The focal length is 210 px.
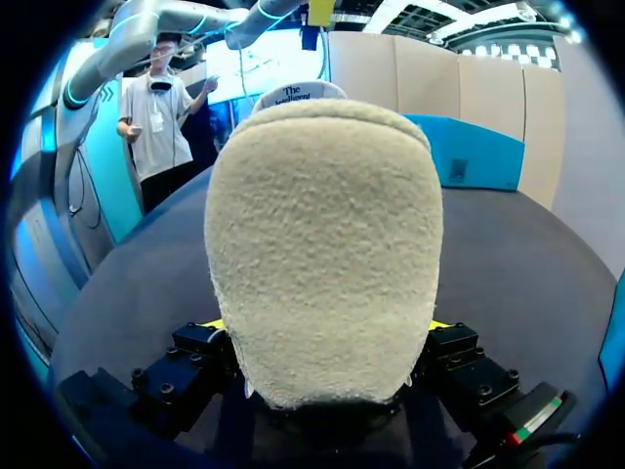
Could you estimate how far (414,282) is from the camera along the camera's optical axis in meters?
0.054

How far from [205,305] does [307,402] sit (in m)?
0.131

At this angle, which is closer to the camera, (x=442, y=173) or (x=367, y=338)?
(x=367, y=338)

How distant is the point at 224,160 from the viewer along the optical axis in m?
0.049

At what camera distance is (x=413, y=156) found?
0.049 m

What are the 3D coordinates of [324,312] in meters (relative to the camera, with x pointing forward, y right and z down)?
(0.052, -0.001, 0.019)

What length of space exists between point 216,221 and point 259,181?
18mm

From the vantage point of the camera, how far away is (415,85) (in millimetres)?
1476

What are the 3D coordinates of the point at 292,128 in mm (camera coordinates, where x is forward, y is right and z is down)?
(46, -9, -28)

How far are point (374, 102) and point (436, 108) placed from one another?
27.26 inches

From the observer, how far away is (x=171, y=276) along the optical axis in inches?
6.80

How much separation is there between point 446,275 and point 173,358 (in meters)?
0.199

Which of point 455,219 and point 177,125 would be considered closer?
point 455,219

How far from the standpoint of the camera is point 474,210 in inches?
10.59

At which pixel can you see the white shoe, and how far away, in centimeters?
(322, 245), 5.0 centimeters

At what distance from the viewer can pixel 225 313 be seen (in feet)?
0.187

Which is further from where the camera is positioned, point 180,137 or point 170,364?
point 180,137

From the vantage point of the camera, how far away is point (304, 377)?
0.174 ft
